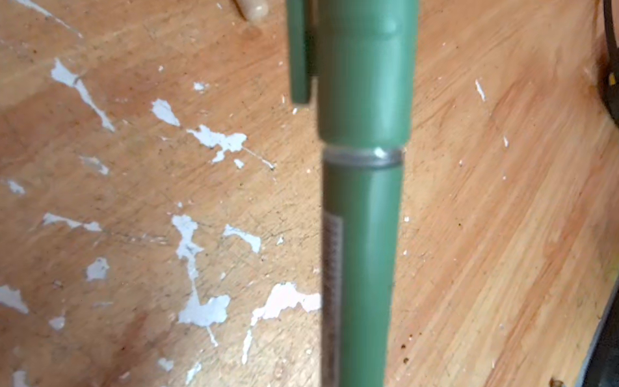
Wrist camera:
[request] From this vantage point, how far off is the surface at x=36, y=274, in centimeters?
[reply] 12.5cm
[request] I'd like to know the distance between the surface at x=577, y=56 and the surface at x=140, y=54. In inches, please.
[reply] 12.6in
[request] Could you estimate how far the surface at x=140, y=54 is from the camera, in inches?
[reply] 5.9in
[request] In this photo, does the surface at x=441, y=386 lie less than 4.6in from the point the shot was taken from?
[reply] no
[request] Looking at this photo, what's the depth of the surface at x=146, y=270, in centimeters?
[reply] 14.0cm
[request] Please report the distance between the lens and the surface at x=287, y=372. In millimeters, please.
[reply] 160mm
